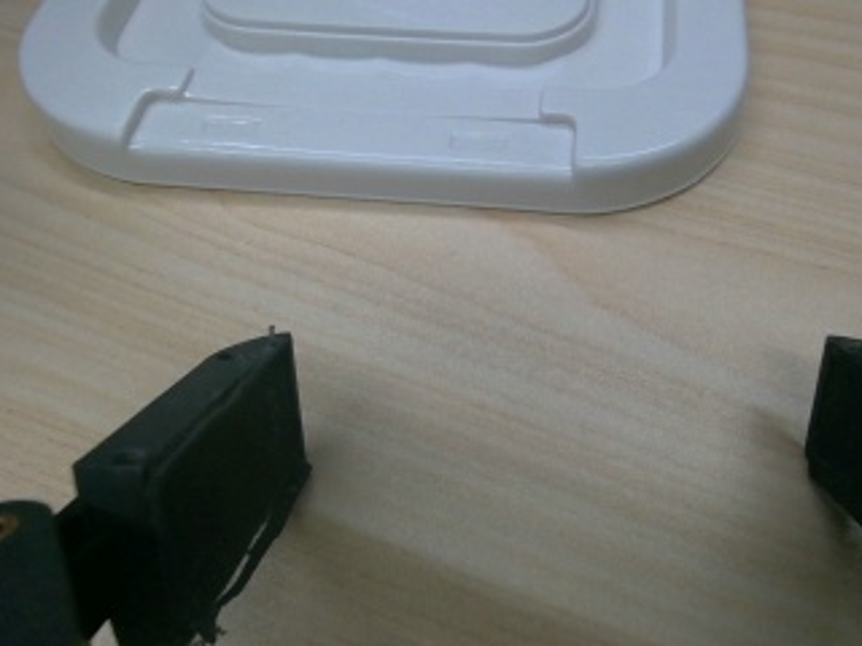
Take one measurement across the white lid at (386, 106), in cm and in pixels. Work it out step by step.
Physical size ~ 14.8 cm
Endpoints: (39, 106), (739, 106)
Size in pixels = 739 - 39 = 700 px
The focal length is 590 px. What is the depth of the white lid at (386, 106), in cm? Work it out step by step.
Depth = focal length * physical size / size in pixels = 590 * 14.8 / 700 = 12.5 cm
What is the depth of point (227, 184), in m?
0.126
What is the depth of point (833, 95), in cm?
14.1
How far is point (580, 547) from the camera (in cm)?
9.3
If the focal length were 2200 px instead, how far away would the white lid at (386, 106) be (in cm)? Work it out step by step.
Depth = focal length * physical size / size in pixels = 2200 * 14.8 / 700 = 46.5 cm
